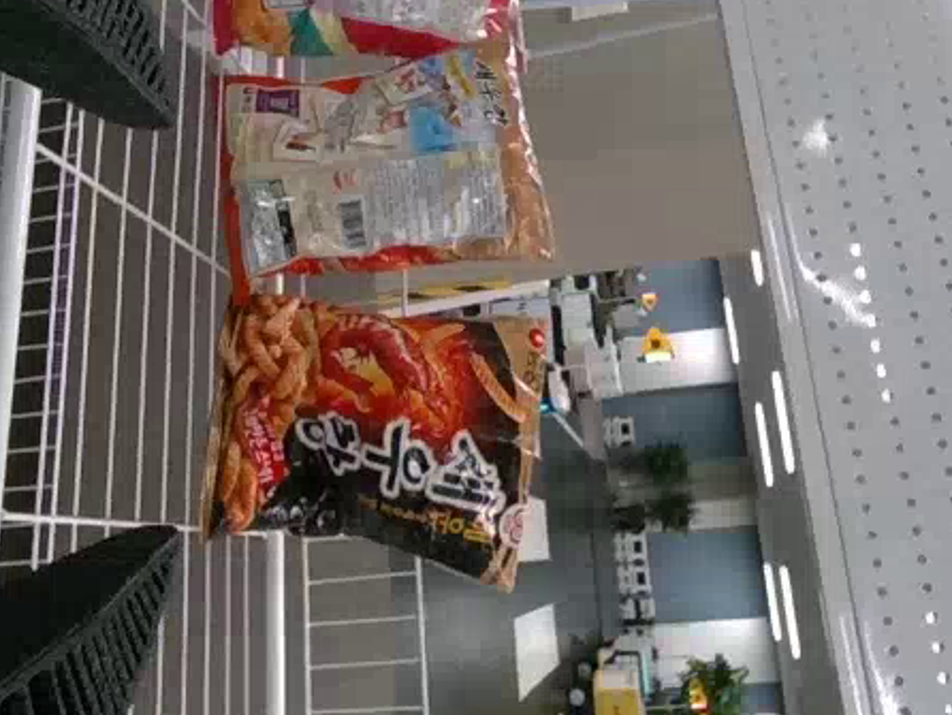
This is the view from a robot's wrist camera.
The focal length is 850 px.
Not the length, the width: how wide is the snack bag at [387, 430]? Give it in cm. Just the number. 13
